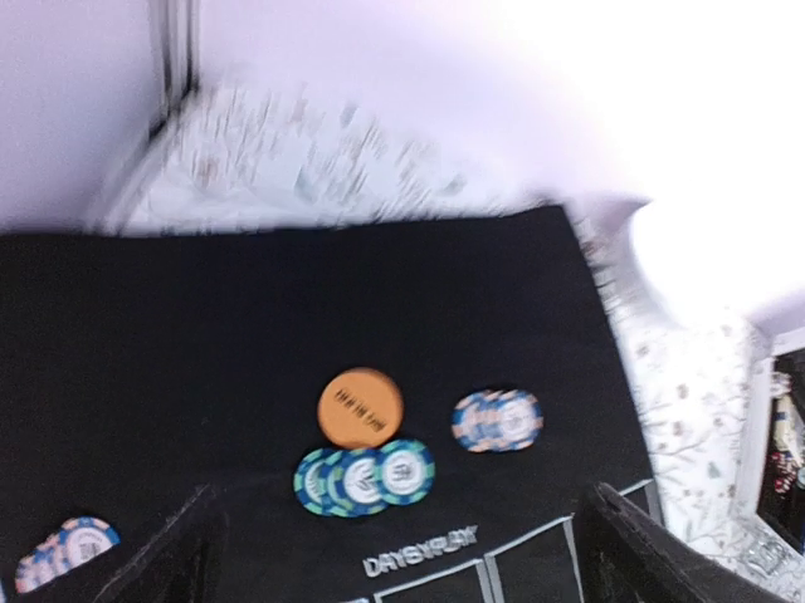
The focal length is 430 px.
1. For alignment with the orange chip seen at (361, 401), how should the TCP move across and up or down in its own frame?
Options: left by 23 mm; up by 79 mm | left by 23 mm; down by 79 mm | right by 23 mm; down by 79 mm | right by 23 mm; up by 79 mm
left by 23 mm; down by 79 mm
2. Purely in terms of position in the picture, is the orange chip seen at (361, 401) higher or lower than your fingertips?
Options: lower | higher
higher
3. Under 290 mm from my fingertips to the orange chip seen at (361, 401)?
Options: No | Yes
Yes
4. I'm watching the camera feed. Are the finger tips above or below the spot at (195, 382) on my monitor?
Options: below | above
below
